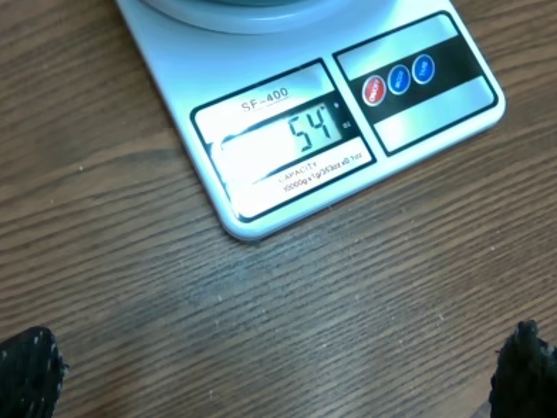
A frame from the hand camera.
Q1. What's the z-distance of point (215,249) from the camera, in cm? No need to be exact. Don't use digits.
A1. Twenty-one centimetres.

Q2. What depth would a depth sensor at the camera report for point (50,368), in cm? No need to be exact. Don't use digits.
A2. Nine centimetres.

Q3. distance point (151,411) and point (475,384)
(Unit: cm) No need to be exact. Don't use digits.
A3. Thirteen centimetres.

Q4. What's the range from the camera to point (145,84), in cm? No need to be exact. Don't use digits.
A4. Twenty-three centimetres.

Q5. How long would a straight line from point (50,368) to point (145,84) be, in cm? No need to be exact. Don't use digits.
A5. Sixteen centimetres.

Q6. How far away from the viewer does point (475,384) sit, in cm? No need to be exact. Don't use digits.
A6. Twenty centimetres.

